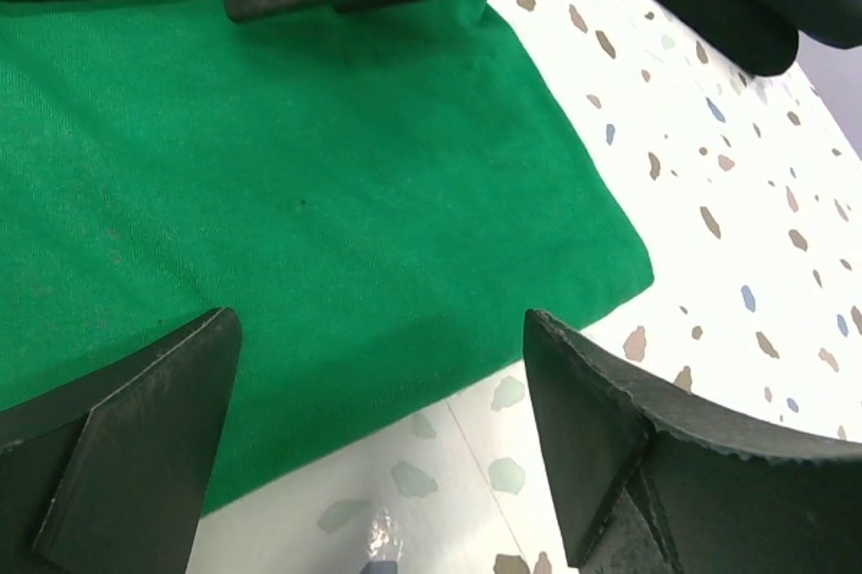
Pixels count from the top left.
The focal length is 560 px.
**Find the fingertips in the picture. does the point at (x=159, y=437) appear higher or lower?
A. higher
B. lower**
B

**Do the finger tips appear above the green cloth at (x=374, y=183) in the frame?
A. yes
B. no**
B

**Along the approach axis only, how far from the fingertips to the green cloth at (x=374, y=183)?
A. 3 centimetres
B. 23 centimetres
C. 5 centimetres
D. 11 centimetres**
C

